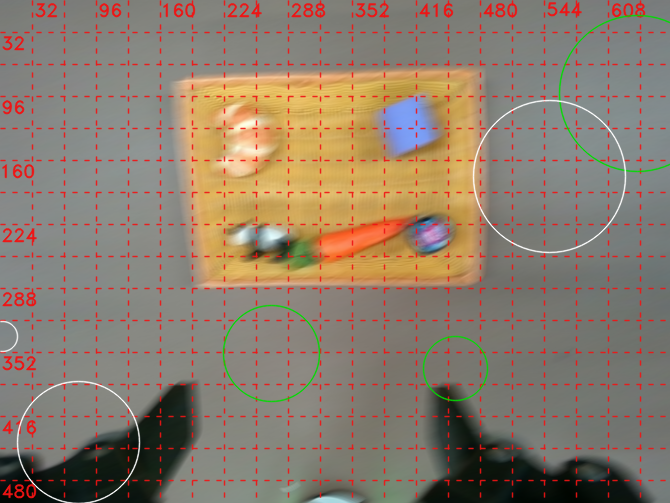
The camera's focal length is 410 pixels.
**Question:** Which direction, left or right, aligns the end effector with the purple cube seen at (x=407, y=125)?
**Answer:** right

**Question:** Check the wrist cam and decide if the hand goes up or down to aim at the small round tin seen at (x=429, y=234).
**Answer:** up

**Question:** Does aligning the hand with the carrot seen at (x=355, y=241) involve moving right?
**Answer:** yes

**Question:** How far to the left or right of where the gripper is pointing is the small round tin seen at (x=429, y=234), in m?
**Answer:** 0.128 right

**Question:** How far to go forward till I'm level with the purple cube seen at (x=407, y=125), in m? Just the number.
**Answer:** 0.378

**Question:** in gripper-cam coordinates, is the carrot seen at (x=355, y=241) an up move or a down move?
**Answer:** up

